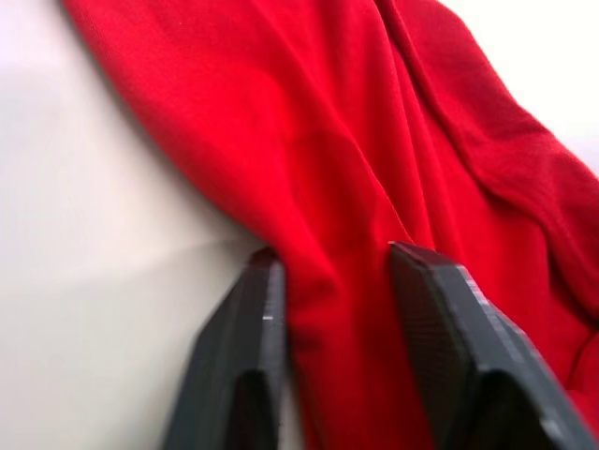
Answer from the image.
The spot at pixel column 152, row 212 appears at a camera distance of 97 mm.
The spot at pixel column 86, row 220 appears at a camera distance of 91 mm.
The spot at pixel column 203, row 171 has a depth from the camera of 90 mm.
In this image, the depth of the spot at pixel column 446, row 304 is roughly 65 mm.
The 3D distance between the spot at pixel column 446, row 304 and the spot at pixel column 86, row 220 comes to 85 mm.
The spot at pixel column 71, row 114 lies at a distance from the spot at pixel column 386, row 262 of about 94 mm.
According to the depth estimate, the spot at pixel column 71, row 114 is 100 mm from the camera.
